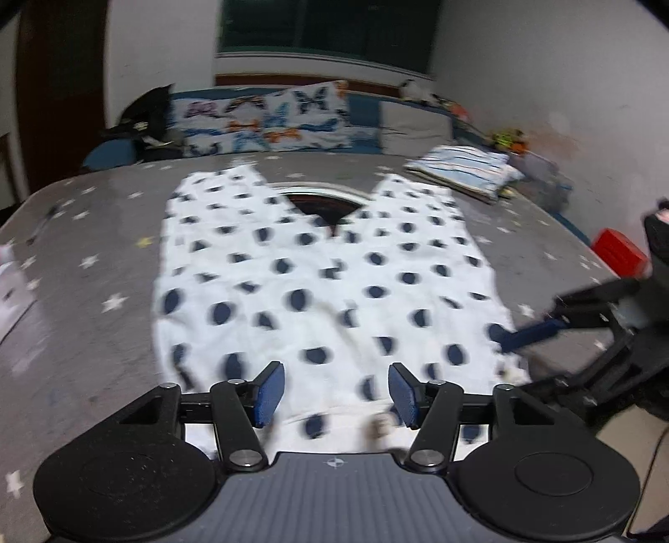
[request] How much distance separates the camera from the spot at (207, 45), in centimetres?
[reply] 142.2 centimetres
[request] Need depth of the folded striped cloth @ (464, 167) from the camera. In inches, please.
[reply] 23.3 inches
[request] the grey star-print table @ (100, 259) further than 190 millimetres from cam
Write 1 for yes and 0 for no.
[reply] 1
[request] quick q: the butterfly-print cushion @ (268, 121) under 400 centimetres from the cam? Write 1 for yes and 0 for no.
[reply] 1
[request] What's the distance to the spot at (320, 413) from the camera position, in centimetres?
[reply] 18.8 centimetres
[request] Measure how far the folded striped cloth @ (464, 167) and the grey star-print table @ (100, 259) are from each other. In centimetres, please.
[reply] 67.6 centimetres
